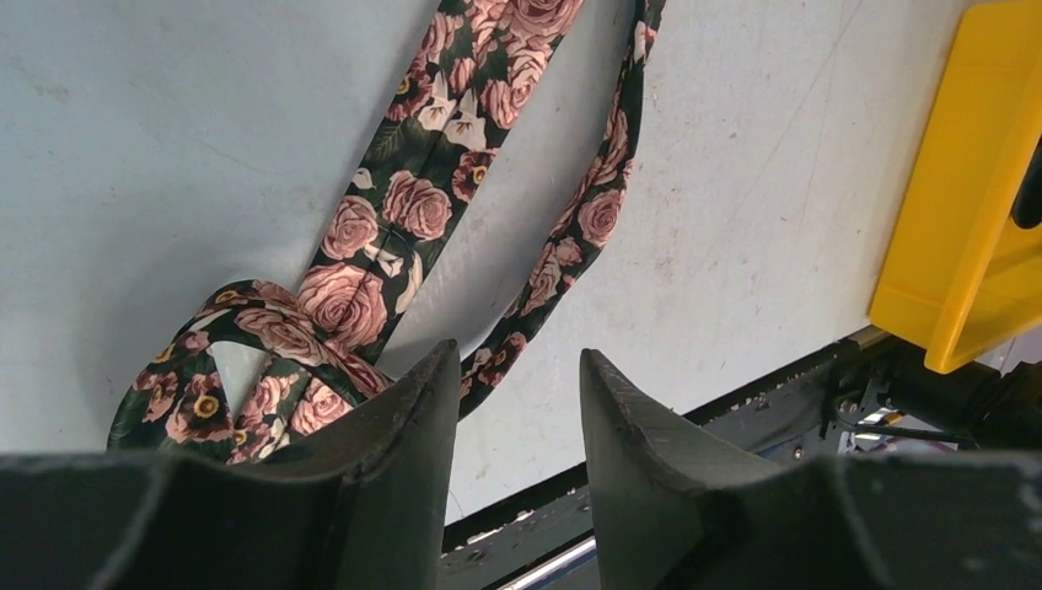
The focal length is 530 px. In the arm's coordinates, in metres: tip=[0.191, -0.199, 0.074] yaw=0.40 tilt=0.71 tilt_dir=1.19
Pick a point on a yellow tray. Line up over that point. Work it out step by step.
Yellow tray: at (971, 221)
Spot straight below the gripper: (427, 284)
Offset right in the picture ≈ 0.347 m
Offset up in the picture ≈ -0.013 m (measured parallel to the ground, though from here the point appears above the landing spot)
Picture right, in the arm's axes = (cos(yaw), sin(yaw)) = (cos(0.40), sin(0.40)) = (0.921, 0.389)
Picture up, in the arm's axes = (-sin(yaw), cos(yaw)) = (-0.389, 0.921)
Move = offset right × picture right + offset up × picture up = 0.347 × (0.921, 0.389) + (-0.013) × (-0.389, 0.921) = (0.325, 0.123) m
Target = tip + move = (0.191, -0.199) + (0.325, 0.123) = (0.516, -0.076) m
Distance to move = √(0.325² + 0.123²) = 0.347 m
Already lined up (within 0.02 m)? 0.347 ≥ 0.02, so no
